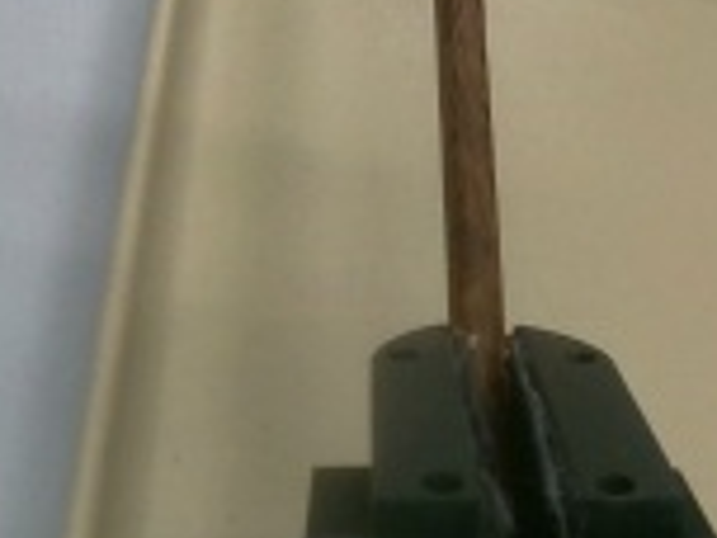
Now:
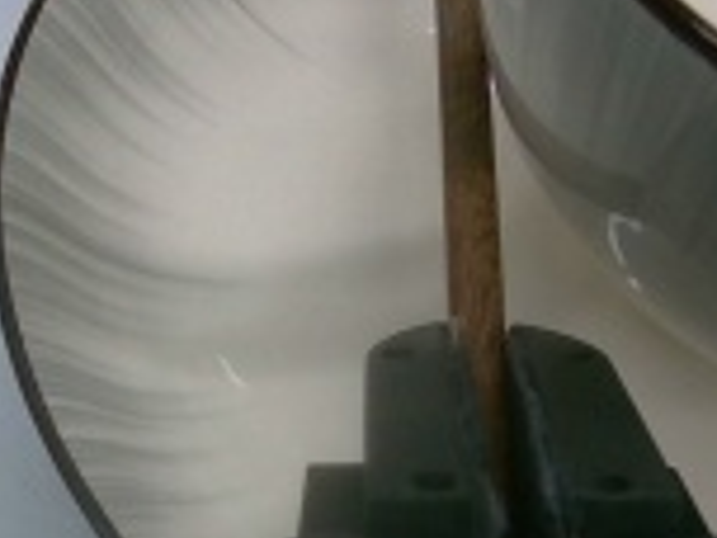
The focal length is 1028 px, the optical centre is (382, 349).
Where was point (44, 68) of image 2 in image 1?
out of view
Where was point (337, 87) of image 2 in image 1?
out of view
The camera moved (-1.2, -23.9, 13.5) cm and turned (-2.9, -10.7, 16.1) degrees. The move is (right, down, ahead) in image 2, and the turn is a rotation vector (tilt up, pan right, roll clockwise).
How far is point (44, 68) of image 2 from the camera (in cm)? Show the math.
In image 1: out of view, so can't triangulate
Depth by eye: about 12.6 cm
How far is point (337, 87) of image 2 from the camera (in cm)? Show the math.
In image 1: out of view, so can't triangulate
Depth by eye: about 15.8 cm
